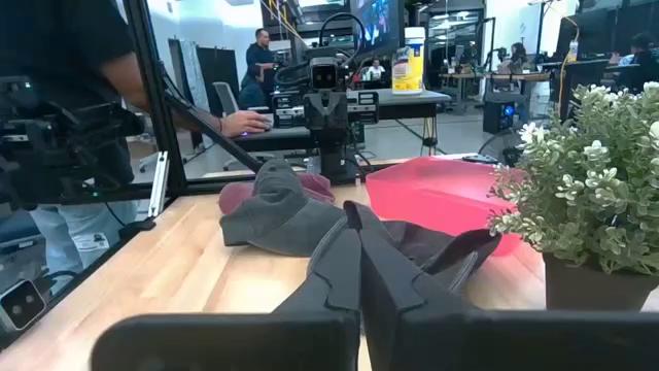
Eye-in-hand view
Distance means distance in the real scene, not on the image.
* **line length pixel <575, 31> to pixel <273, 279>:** 558.5 centimeters
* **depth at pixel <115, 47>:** 72.9 centimeters
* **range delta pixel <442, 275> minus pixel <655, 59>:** -354.2 centimeters
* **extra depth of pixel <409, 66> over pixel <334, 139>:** 39.0 centimeters
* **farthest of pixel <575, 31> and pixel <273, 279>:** Pixel <575, 31>
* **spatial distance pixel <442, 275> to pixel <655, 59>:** 539.9 centimeters
